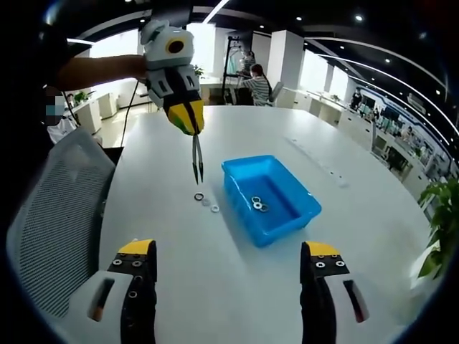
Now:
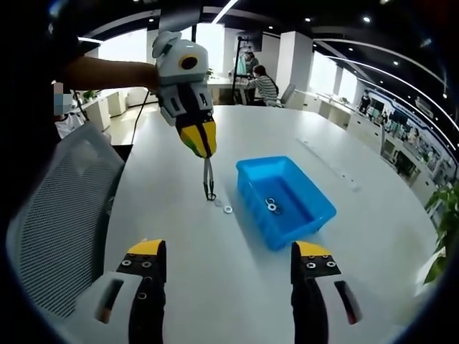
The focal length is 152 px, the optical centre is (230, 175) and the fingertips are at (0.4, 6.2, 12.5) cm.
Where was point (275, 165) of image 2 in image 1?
[260, 164]
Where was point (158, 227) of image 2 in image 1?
[148, 228]
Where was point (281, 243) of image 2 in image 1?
[267, 240]
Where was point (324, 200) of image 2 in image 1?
[309, 197]
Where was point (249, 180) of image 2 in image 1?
[235, 180]
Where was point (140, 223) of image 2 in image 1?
[132, 225]
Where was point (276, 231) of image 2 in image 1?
[262, 229]
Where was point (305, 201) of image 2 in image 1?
[291, 198]
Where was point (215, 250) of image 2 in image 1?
[203, 248]
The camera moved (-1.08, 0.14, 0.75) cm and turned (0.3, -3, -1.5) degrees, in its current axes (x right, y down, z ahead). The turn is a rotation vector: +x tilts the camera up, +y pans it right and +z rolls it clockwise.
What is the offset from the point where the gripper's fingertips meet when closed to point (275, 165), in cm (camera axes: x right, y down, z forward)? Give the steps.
Same point in image 1: (260, 164)
Lens distortion: small
Corrected for the turn = (260, 164) rotated by (-0.3, 3, 1.5) degrees = (269, 166)
Disparity in x = 269 - 275 = -6 px, too small to triangulate
Depth ~ 31.3 cm
Right of the camera ~ 9.5 cm
Down from the camera ~ -2.1 cm
From the fingertips = (right, down, depth) - fingertips = (9.5, -2.1, 31.3) - (0.4, 6.2, 12.5) = (9.1, -8.3, 18.8) cm
Between the fingers? no
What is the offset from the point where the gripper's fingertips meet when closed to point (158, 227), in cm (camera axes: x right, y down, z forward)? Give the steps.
Same point in image 1: (148, 228)
Lens distortion: too large to triangulate
Depth ~ 21.6 cm
Right of the camera ~ -11.7 cm
Down from the camera ~ 8.5 cm
From the fingertips = (right, down, depth) - fingertips = (-11.7, 8.5, 21.6) - (0.4, 6.2, 12.5) = (-12.1, 2.3, 9.1) cm
Between the fingers? no
